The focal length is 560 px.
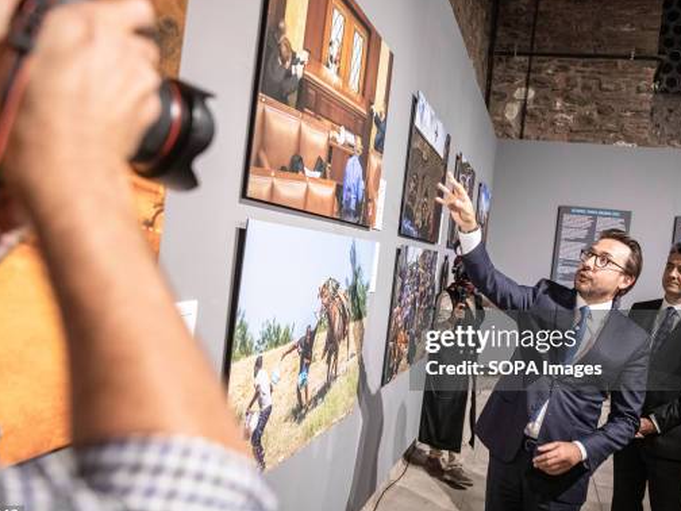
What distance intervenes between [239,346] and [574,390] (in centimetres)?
157

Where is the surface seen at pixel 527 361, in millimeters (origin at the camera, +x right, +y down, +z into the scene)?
(842, 478, 2539)

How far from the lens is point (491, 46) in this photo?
8318 millimetres

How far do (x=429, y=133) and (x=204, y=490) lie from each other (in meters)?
3.18

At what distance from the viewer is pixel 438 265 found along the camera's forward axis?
14.8ft

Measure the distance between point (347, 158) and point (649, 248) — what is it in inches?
261

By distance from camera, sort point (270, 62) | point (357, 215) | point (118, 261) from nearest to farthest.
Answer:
point (118, 261) → point (270, 62) → point (357, 215)

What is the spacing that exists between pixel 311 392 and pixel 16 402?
1.27 m

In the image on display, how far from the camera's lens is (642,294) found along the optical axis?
24.1 feet

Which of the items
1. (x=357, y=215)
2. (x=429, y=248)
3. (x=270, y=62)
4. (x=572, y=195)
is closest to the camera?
(x=270, y=62)

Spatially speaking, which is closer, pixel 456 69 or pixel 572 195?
pixel 456 69

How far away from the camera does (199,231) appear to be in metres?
1.29

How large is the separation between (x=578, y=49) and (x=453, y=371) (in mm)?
5972

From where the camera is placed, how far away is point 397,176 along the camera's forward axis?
114 inches

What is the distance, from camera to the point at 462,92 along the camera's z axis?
471 cm

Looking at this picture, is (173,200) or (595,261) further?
(595,261)

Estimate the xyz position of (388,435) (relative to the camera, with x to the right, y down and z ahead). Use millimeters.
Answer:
(310, 1167, 3636)

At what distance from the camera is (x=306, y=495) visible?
88.2 inches

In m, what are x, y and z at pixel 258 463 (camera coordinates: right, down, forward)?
(-0.25, 0.63, 1.72)

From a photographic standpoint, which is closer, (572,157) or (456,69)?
(456,69)

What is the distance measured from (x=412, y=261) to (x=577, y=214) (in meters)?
4.88

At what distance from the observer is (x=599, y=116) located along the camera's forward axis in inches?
315

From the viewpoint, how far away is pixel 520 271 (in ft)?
25.2
